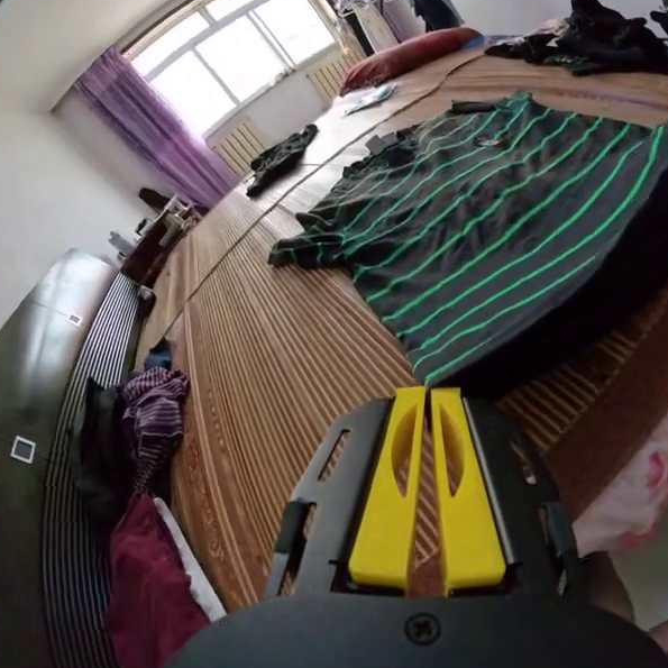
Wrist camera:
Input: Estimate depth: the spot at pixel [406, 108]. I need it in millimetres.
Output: ~1189 millimeters
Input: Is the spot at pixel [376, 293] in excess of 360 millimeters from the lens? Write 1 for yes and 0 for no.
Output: 1
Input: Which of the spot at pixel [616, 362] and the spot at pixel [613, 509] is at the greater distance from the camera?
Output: The spot at pixel [616, 362]
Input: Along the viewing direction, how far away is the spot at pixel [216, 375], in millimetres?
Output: ~813 millimeters
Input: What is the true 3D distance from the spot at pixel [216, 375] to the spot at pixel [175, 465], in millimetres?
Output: ~253 millimeters
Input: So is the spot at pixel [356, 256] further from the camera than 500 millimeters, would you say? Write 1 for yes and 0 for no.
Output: 1
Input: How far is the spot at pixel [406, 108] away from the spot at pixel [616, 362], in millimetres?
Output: ~1365 millimeters
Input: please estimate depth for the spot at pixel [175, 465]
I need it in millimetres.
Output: ~743 millimeters
